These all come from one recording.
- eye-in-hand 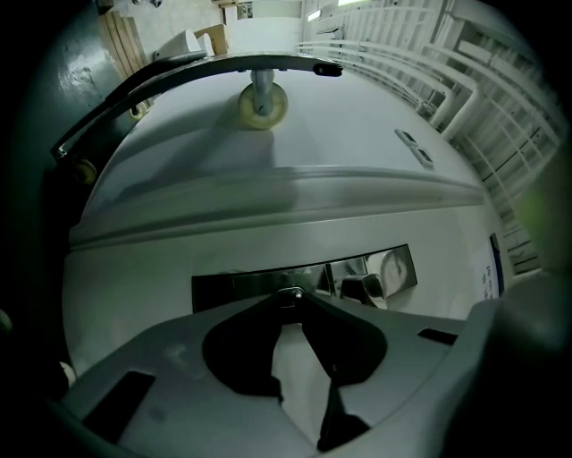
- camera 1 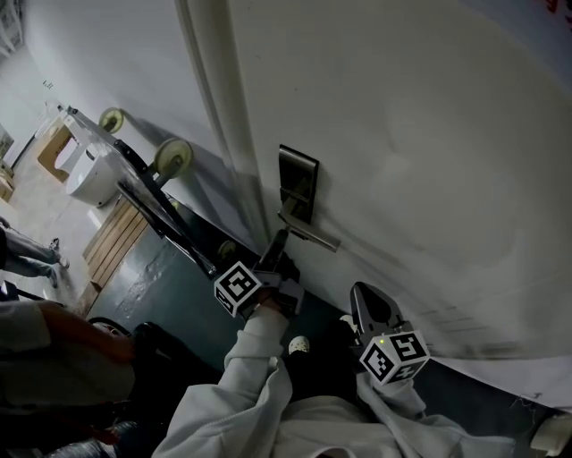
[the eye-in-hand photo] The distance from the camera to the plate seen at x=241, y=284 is 147 mm.
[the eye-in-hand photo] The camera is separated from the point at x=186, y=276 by 154 mm.
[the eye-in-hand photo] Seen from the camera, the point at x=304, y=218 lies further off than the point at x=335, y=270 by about 38 mm.
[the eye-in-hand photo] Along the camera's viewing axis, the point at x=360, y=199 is 209 mm out.
